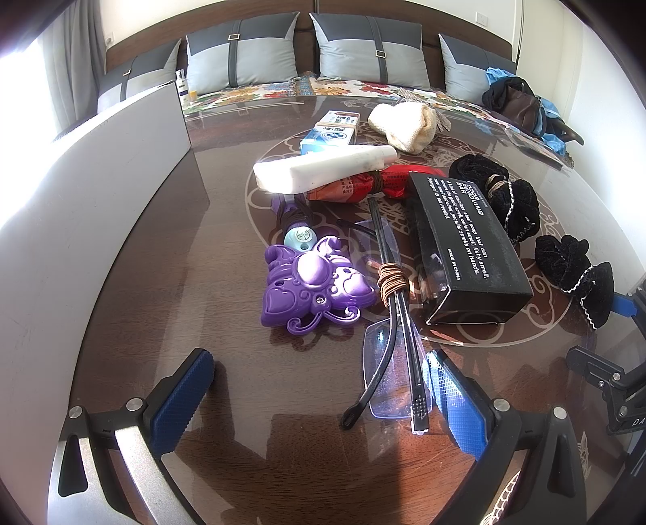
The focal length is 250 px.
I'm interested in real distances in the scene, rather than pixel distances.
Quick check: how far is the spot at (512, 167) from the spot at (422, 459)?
15.8 in
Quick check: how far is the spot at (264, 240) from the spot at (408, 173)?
4.4 in
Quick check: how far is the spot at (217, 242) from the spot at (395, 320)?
5.0 in
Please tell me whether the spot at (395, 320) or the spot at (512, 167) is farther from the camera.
the spot at (512, 167)
